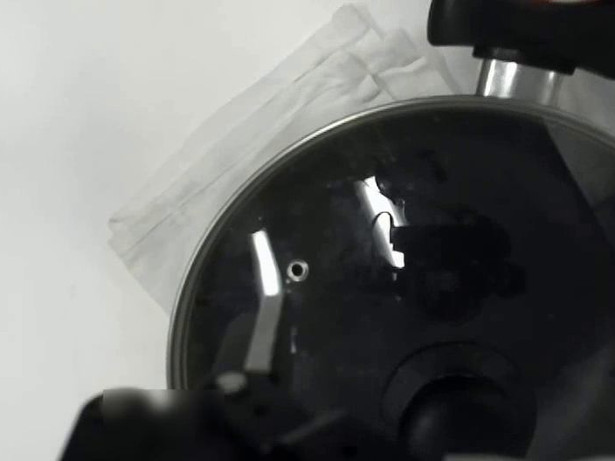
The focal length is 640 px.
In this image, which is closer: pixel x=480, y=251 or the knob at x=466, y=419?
The knob at x=466, y=419 is closer.
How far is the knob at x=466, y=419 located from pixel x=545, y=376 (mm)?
It's about 54 millimetres.
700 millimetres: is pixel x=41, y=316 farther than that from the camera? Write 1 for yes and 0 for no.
0
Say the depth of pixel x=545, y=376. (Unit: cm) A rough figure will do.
Depth: 26 centimetres.
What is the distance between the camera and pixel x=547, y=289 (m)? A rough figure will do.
Pixel x=547, y=289 sits about 0.25 metres away.
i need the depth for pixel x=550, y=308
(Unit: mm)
Its depth is about 255 millimetres.
